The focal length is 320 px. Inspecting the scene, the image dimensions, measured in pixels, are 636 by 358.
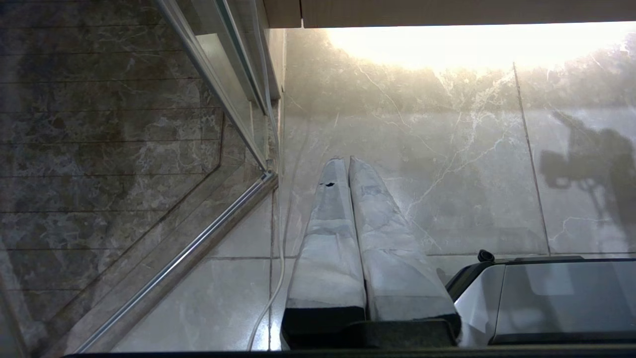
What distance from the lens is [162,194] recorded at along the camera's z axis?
0.688 metres

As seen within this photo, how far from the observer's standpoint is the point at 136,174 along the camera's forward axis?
700 millimetres

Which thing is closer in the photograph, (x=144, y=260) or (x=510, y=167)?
(x=144, y=260)

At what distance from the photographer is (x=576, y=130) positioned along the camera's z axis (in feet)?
2.425

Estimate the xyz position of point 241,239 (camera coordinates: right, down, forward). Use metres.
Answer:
(-0.161, 0.109, 0.682)

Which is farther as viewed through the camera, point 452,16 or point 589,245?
point 589,245

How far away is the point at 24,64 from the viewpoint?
778mm

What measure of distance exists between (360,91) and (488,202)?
381 millimetres

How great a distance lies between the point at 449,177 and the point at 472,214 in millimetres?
92

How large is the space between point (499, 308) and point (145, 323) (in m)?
0.627

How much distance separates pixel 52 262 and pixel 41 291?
5.6cm

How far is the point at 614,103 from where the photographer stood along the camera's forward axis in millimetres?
754

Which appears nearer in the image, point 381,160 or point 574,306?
point 574,306

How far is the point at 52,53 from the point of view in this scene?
0.784m

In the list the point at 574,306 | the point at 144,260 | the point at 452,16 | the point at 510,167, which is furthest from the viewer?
the point at 510,167

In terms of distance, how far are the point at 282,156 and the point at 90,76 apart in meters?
0.499

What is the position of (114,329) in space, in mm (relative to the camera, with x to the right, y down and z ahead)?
(-385, 268, 615)

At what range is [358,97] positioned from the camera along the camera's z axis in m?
0.768

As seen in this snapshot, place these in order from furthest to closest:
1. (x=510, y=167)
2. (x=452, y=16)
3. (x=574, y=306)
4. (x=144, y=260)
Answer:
(x=510, y=167), (x=144, y=260), (x=452, y=16), (x=574, y=306)

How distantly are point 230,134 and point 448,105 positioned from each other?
510mm

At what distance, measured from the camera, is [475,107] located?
29.80 inches

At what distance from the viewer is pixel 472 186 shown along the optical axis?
0.710 metres

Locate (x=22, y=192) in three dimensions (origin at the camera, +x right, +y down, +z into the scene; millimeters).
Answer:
(-631, 10, 696)
